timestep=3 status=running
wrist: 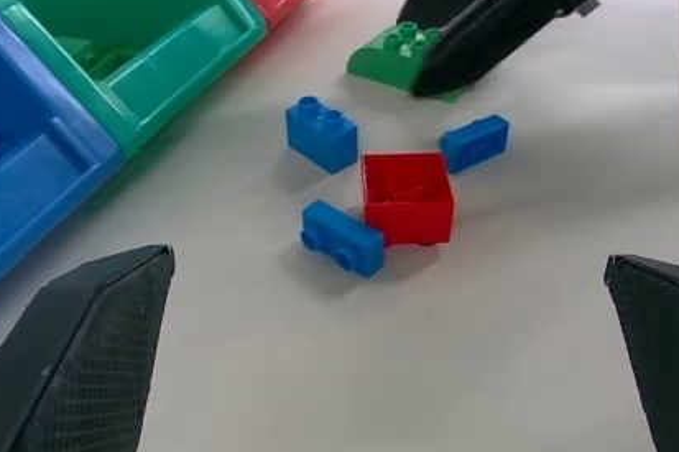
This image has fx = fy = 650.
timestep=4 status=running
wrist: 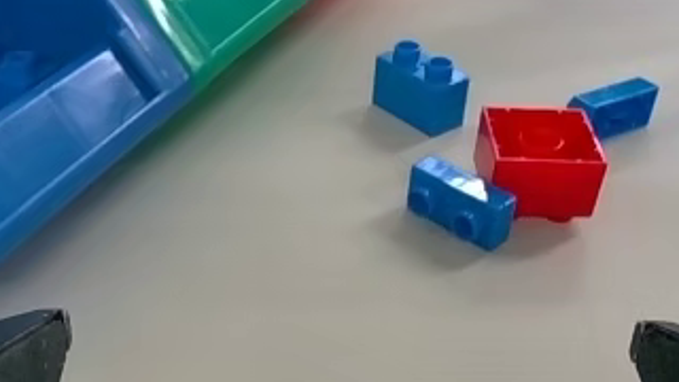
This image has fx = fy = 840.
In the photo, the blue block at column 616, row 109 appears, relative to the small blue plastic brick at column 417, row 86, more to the right.
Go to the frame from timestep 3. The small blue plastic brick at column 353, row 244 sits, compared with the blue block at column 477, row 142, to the left in the photo.
